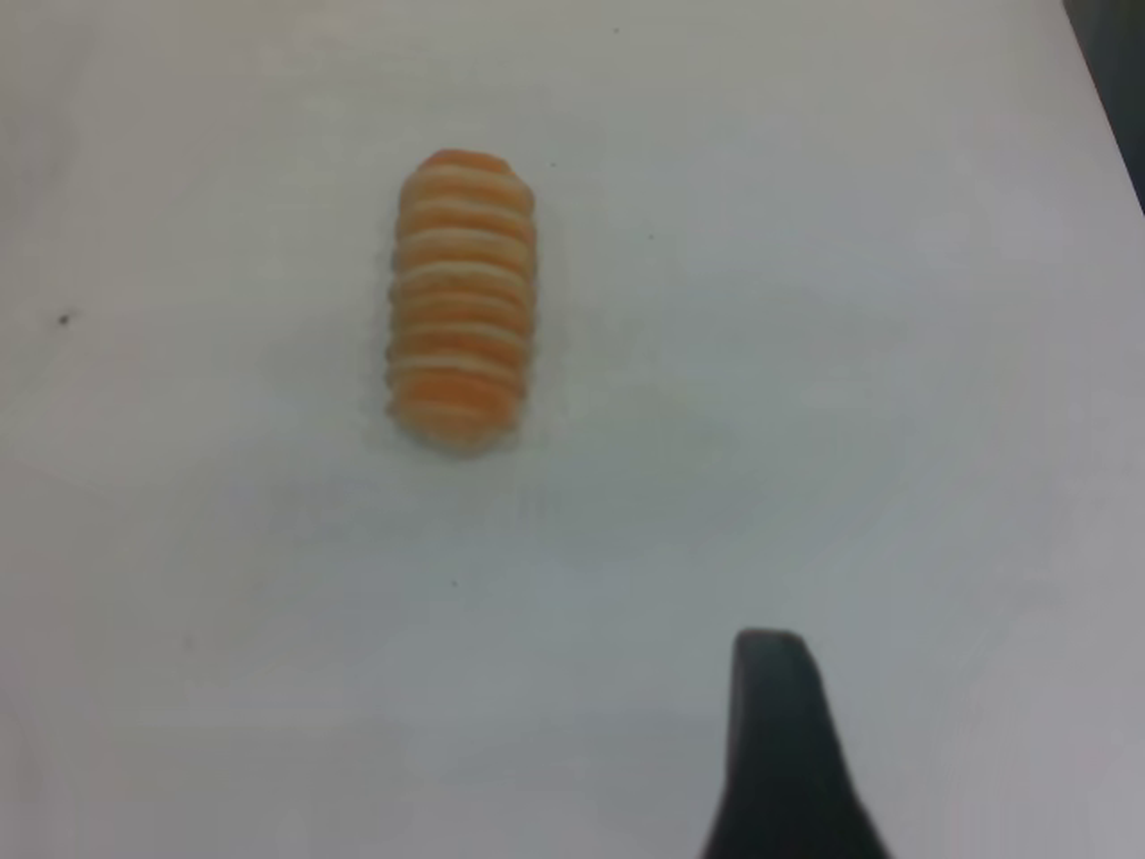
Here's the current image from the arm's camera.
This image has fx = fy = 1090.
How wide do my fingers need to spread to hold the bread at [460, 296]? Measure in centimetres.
6.2 centimetres

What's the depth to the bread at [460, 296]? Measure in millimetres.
453 millimetres

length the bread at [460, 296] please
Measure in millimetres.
135 millimetres

